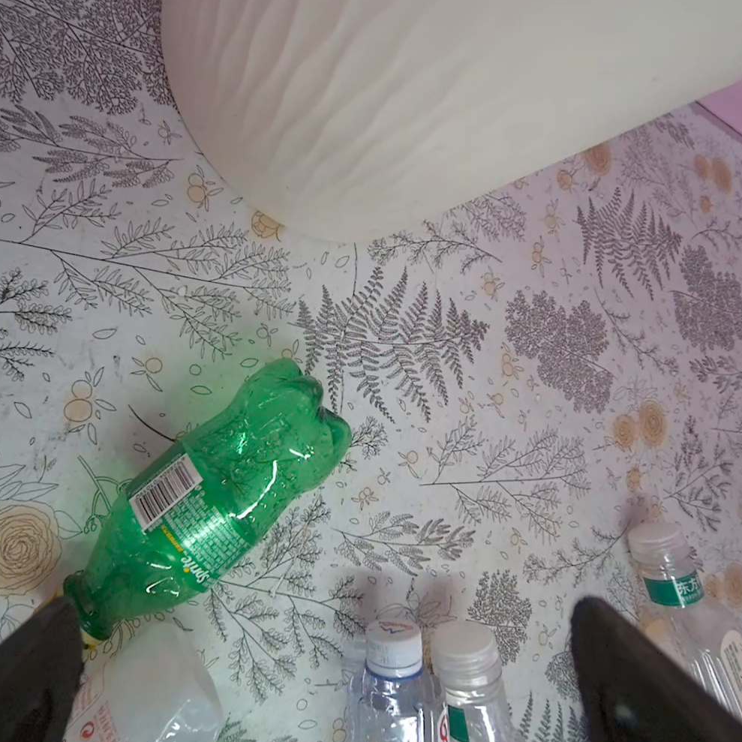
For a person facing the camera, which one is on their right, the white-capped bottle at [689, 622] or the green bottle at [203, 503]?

The green bottle.

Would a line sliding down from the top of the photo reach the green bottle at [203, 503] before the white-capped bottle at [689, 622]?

Yes.

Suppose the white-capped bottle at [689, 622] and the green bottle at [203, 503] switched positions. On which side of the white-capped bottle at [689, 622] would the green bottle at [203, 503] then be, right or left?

Right.

